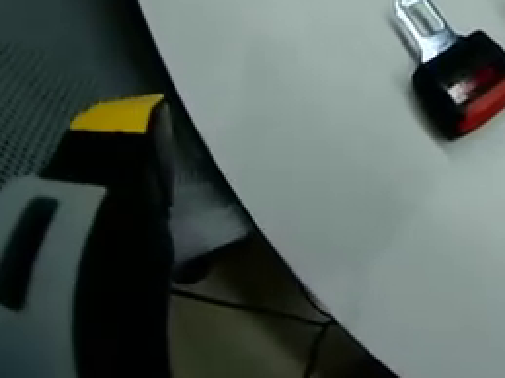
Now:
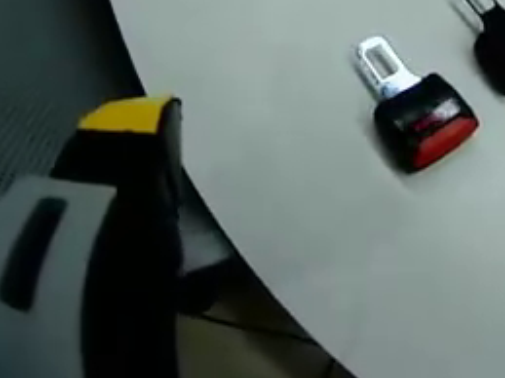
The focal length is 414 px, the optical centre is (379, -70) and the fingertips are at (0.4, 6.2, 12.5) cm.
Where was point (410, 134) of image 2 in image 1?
[455, 97]
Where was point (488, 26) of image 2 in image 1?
out of view
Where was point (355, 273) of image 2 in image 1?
[388, 253]
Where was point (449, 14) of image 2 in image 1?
out of view
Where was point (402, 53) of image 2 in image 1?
[443, 10]
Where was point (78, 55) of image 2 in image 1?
[89, 7]
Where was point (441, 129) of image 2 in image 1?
[487, 91]
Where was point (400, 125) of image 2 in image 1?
[444, 87]
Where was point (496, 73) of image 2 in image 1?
out of view
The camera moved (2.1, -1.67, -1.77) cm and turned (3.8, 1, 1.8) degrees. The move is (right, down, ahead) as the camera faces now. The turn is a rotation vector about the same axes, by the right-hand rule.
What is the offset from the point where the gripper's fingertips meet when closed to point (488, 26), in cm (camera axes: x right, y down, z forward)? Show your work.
In image 1: out of view, so can't triangulate
Estimated depth ≈ 26.6 cm
Right of the camera ≈ 7.3 cm
Down from the camera ≈ 6.5 cm
From the fingertips = (right, down, depth) − fingertips = (7.3, 6.5, 26.6) − (0.4, 6.2, 12.5) = (6.9, 0.3, 14.1) cm
Between the fingers? no
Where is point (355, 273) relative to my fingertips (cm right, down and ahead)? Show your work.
In image 1: (388, 253)
Lens distortion: too large to triangulate
Estimated depth ≈ 16.9 cm
Right of the camera ≈ -1.3 cm
Down from the camera ≈ 18.9 cm
From the fingertips = (right, down, depth) − fingertips = (-1.3, 18.9, 16.9) − (0.4, 6.2, 12.5) = (-1.7, 12.7, 4.4) cm
Between the fingers? no
